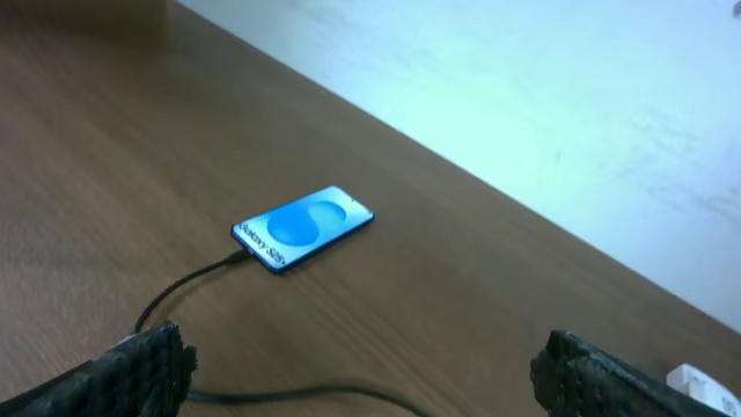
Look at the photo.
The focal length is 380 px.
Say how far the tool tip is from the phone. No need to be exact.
0.31 m.

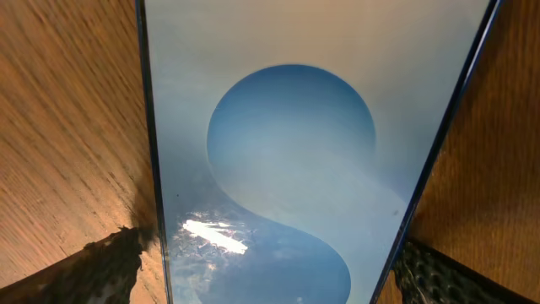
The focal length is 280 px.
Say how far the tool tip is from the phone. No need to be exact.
0.06 m.

